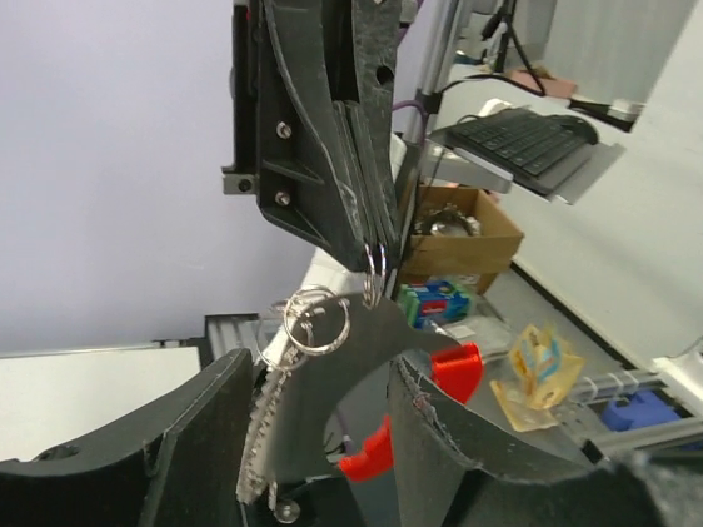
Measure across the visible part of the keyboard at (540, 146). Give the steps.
Physical size: about 15.5 cm
Endpoints: (479, 118), (581, 166)
Apparent size = sqrt((581 - 479)^2 + (166 - 118)^2) = 113 px
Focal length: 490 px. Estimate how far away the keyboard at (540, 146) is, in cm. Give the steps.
Depth = focal length * physical size / apparent size = 490 * 15.5 / 113 = 67.2 cm
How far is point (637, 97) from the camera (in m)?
2.495
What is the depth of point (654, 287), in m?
2.362
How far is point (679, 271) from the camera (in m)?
2.252
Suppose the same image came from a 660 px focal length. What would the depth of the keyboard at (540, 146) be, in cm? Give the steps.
Depth = focal length * physical size / apparent size = 660 * 15.5 / 113 = 90.5 cm
